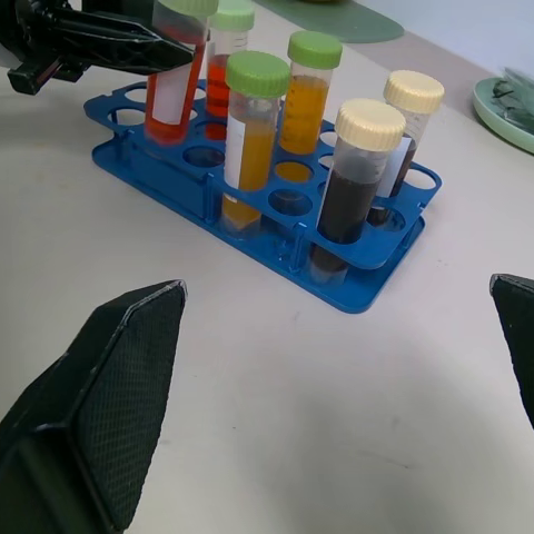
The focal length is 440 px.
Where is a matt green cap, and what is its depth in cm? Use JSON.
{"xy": [257, 75], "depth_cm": 23.4}
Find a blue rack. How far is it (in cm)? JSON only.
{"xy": [181, 175], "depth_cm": 29.7}
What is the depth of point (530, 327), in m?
0.085
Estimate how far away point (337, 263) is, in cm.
27.6
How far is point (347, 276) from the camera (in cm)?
29.4
